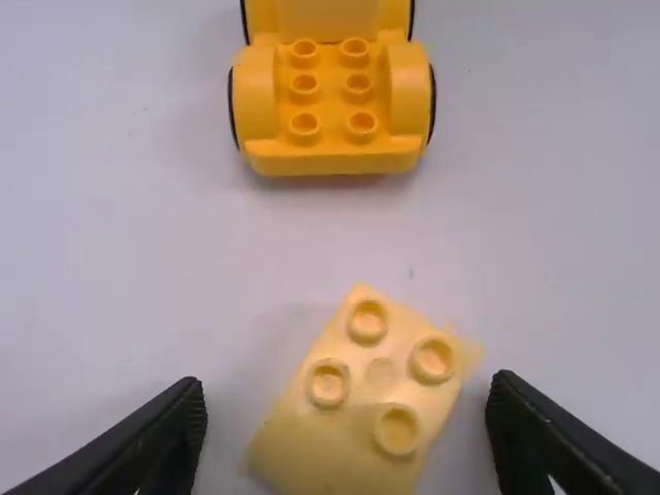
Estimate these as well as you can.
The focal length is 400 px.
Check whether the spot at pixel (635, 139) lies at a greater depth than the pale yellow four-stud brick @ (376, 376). yes
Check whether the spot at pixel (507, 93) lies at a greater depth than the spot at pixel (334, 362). yes
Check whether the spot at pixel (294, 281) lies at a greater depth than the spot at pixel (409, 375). yes
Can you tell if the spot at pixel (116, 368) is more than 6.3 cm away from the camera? yes
